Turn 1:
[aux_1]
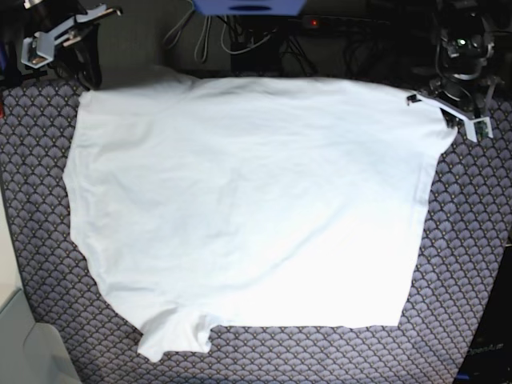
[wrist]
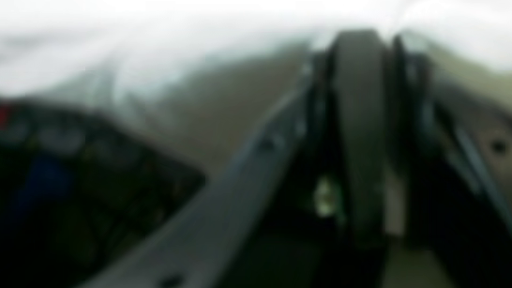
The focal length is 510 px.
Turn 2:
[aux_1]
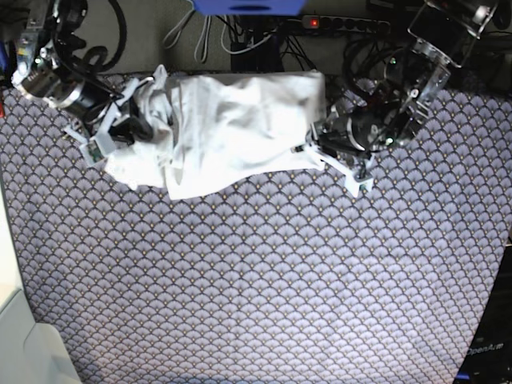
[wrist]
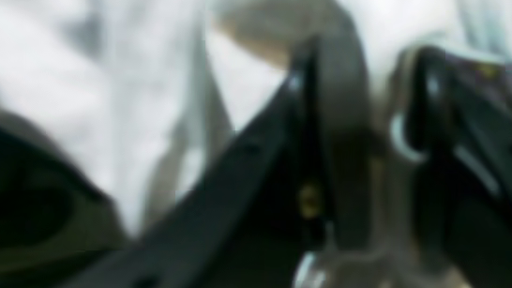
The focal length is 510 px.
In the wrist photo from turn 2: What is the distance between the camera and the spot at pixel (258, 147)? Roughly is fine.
9 centimetres.
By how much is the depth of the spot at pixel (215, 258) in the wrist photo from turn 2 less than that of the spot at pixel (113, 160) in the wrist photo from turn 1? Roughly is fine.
23 centimetres.
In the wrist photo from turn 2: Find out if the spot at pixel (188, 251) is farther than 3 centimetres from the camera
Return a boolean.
True
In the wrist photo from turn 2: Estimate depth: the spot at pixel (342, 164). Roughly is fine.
10 centimetres.
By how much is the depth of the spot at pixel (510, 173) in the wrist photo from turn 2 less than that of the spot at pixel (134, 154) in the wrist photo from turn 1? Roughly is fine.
22 centimetres.
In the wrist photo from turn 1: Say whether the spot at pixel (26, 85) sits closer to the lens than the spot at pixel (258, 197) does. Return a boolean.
False
